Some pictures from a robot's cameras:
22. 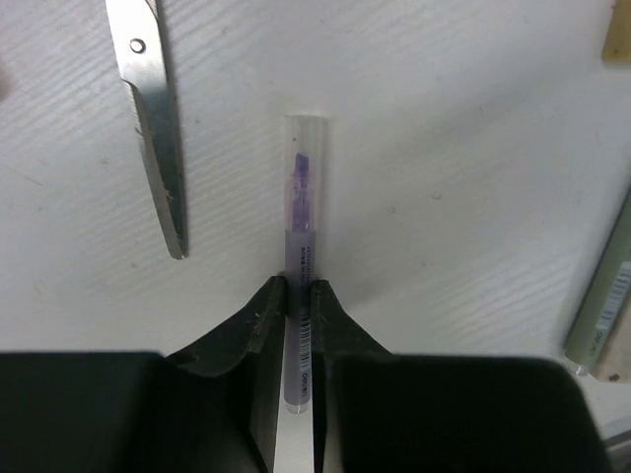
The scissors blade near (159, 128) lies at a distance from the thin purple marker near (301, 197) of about 5.2 cm.
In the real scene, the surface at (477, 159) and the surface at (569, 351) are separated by 9.4 cm, point to point.
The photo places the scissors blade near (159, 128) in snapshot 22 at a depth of 12.5 cm.
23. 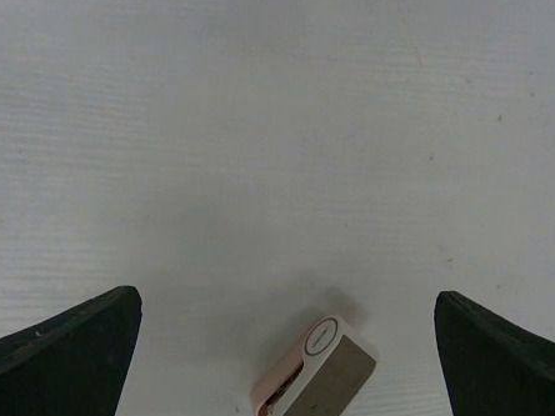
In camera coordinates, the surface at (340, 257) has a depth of 23.2 cm.
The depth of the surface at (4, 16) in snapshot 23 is 18.5 cm.
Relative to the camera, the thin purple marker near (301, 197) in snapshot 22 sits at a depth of 13.8 cm.
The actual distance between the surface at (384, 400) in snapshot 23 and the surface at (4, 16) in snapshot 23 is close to 24.5 cm.
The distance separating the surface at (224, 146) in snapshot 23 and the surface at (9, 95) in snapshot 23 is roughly 8.3 cm.
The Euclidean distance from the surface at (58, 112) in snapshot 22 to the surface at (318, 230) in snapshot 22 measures 9.5 cm.
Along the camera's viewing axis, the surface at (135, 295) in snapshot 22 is 14.8 cm out.
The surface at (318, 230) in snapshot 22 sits 14.2 cm from the camera.
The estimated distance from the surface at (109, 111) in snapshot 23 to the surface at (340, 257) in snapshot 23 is 11.9 cm.
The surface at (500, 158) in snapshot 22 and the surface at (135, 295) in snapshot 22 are 14.5 cm apart.
